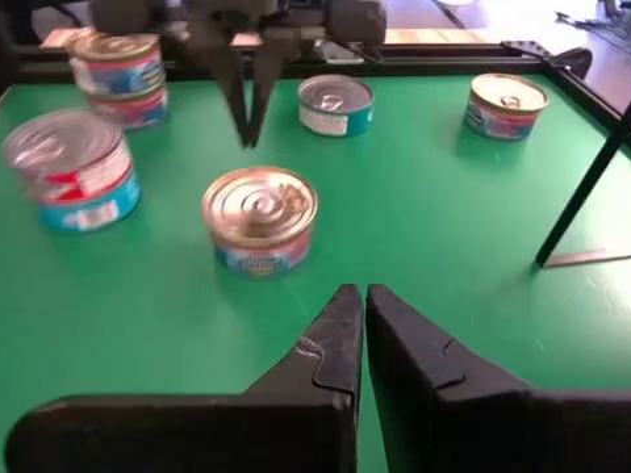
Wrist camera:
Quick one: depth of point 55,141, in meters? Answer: 0.336m, roughly.
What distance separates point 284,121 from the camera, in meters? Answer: I'd estimate 0.490m.
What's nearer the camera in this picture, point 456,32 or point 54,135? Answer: Point 54,135 is in front.
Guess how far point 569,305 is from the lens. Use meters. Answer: That's 0.319m.
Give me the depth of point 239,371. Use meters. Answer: It's roughly 0.273m from the lens.
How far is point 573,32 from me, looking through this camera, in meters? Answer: 3.180m from the camera.
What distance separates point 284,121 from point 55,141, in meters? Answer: Roughly 0.234m in a straight line.
